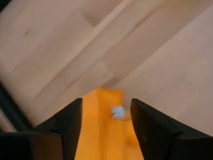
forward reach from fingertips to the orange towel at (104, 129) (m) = 0.07
